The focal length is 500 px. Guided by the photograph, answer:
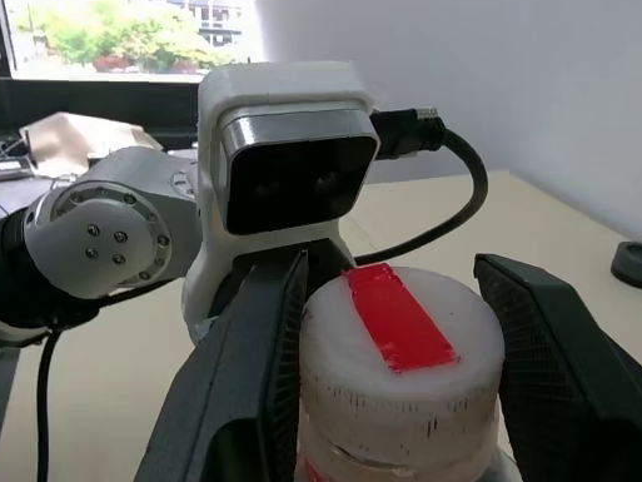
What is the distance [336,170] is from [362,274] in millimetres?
40

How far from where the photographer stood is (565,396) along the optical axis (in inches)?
2.48

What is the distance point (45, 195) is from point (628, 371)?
25.4 cm

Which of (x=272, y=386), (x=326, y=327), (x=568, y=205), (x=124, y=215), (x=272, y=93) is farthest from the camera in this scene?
(x=568, y=205)

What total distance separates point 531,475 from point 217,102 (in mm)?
100

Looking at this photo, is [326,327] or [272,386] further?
[326,327]

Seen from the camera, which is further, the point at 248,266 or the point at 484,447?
the point at 248,266

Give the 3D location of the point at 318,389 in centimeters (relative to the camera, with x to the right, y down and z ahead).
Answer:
(0.0, 2.5, 8.4)

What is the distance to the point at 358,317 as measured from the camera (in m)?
0.091

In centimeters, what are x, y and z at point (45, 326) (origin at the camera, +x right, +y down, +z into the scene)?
(-14.7, 4.5, 27.0)

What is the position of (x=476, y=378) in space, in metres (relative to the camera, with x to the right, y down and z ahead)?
(0.025, 0.022, 0.077)

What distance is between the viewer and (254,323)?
0.070 metres

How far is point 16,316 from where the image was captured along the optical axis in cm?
25.7

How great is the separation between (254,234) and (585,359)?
0.099 m

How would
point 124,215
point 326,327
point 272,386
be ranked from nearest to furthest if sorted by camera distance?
point 272,386
point 326,327
point 124,215

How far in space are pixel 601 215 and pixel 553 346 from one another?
2.485ft

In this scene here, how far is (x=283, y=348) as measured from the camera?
0.069 meters

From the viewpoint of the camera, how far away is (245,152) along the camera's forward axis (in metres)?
0.114

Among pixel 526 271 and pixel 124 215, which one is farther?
pixel 124 215

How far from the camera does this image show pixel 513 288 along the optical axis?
78 millimetres

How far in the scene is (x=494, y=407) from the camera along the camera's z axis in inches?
3.14

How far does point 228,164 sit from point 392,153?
0.057m

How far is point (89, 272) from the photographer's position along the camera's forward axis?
23.7cm
